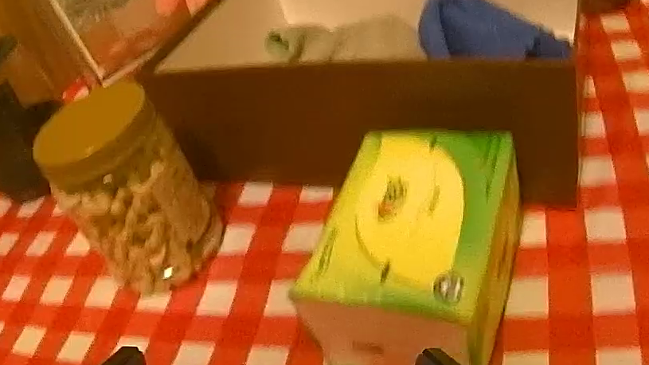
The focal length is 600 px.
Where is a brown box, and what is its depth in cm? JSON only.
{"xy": [248, 115], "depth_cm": 44.9}
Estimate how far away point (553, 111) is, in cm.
33.0
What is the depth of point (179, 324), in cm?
42.8
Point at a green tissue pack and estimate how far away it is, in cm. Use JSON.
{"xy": [408, 270], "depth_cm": 28.7}
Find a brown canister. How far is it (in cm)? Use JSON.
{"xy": [120, 177], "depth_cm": 39.9}
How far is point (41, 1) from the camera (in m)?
0.665
